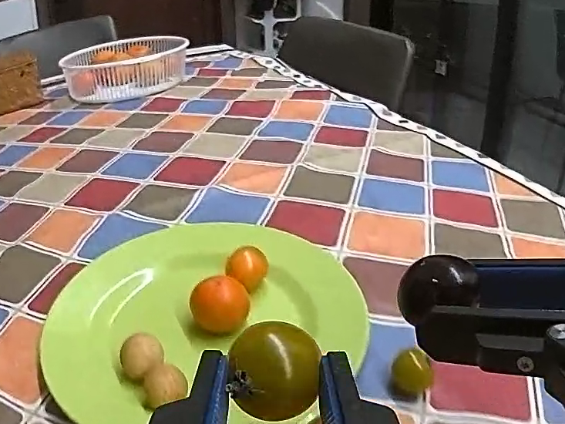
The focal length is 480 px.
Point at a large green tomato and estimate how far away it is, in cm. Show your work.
Location: (276, 371)
Opposite edges: (274, 321), (274, 421)
Apparent size = 421 − 321 = 100 px
Real size ≈ 2.7 cm
Distance = focal length × real size ÷ apparent size = 480 × 2.7 ÷ 100 = 13.0 cm
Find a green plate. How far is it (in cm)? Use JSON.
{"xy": [109, 306], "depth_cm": 32.8}
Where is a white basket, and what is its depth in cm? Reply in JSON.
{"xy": [123, 70], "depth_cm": 79.5}
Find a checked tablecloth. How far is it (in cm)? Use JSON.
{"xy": [200, 176], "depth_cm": 52.1}
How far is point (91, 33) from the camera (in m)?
1.148
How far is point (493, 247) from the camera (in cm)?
39.7
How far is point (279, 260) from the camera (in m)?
0.364
